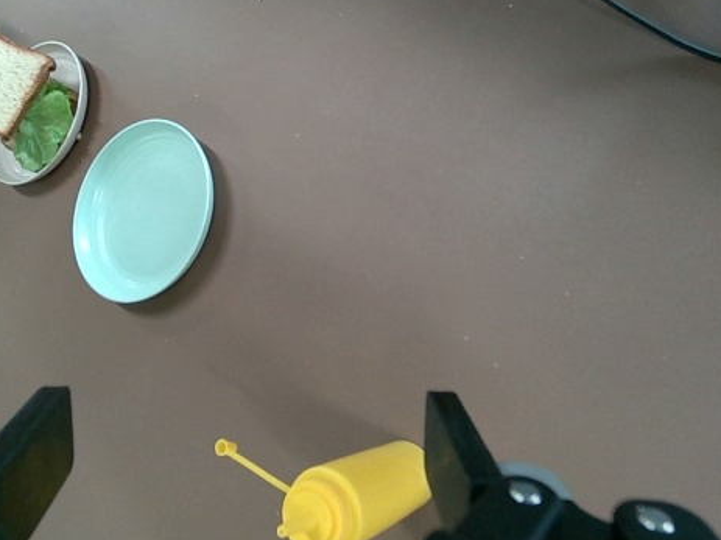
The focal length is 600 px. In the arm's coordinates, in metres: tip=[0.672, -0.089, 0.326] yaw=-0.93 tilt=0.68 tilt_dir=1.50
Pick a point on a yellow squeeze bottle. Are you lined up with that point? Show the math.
Yellow squeeze bottle: at (346, 500)
Where the gripper would land, going straight down: (515, 381)
Gap right in the image ≈ -0.069 m
Gap up in the image ≈ -0.059 m
Image right, in the arm's axes = (cos(yaw), sin(yaw)) = (cos(-0.93), sin(-0.93)) = (0.598, -0.802)
Image up, in the arm's axes = (-sin(yaw), cos(yaw)) = (0.802, 0.598)
Move = gap right * image right + gap up * image up = -0.069 * (0.598, -0.802) + (-0.059) * (0.802, 0.598) = (-0.089, 0.020) m
Target = tip + move = (0.672, -0.089) + (-0.089, 0.020) = (0.583, -0.069) m
Length of the move = sqrt((-0.089)^2 + 0.020^2) = 0.091 m
Lined up (within 0.02 m)? 0.091 >= 0.02, so no
